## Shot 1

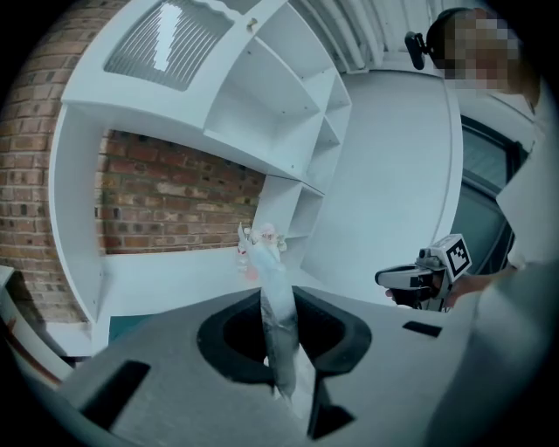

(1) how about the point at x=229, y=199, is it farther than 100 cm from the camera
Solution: no
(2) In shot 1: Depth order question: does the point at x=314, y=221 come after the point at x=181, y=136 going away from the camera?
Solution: yes
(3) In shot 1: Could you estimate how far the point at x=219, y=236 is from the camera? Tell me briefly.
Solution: The camera is 69.3 cm from the point at x=219, y=236.
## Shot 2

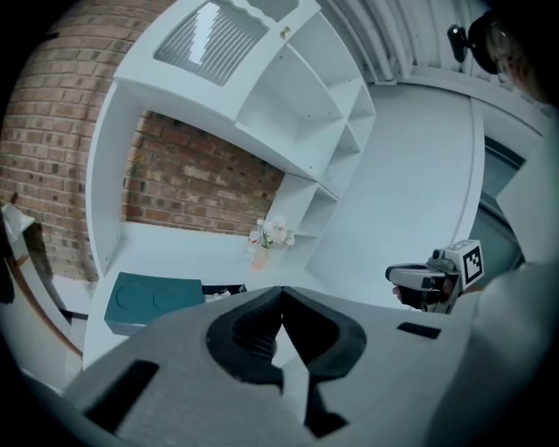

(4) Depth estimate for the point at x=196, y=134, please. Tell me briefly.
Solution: 43.7 cm from the camera.
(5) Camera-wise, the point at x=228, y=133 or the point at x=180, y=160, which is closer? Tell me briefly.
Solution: I'd say the point at x=228, y=133.
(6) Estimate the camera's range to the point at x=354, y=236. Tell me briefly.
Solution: 91.6 cm from the camera.
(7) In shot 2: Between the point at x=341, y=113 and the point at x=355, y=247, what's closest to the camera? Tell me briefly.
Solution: the point at x=341, y=113
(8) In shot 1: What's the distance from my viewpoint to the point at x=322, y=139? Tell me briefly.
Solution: The point at x=322, y=139 sits about 67.8 cm away.
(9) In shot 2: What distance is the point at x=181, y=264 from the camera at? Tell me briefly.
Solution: That's 43.3 cm.
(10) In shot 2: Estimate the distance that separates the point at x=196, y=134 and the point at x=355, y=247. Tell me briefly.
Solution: Somewhere around 115.9 cm.
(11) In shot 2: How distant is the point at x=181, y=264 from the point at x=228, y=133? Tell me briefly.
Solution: Approximately 50.6 cm.
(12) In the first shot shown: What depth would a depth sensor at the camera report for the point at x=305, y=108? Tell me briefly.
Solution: Roughly 46.1 cm.
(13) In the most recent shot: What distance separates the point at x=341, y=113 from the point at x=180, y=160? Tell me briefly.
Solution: Roughly 71.7 cm.
